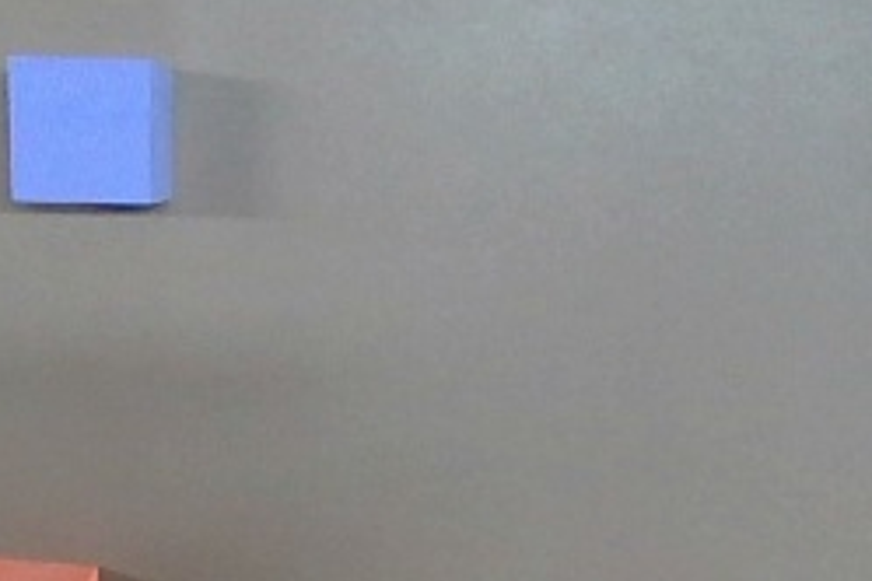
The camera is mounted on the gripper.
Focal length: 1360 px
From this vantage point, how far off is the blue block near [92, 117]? Roughly 56.3 centimeters.
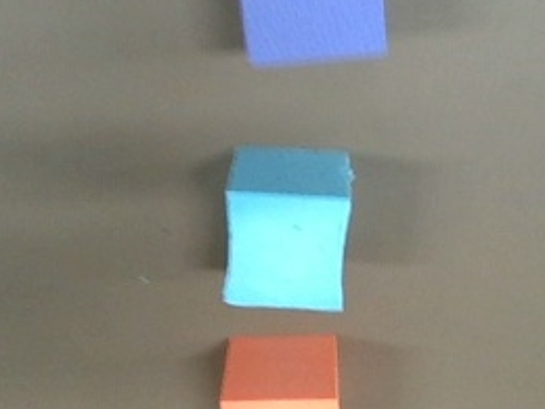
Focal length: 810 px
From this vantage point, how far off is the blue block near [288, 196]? Roughly 39.6 centimeters.
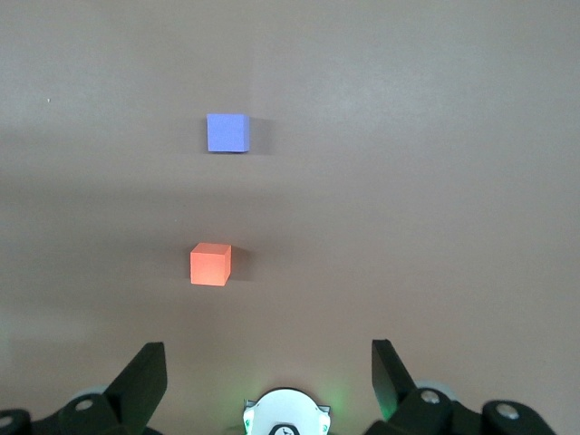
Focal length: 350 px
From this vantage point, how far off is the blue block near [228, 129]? Roughly 56.8 centimeters.
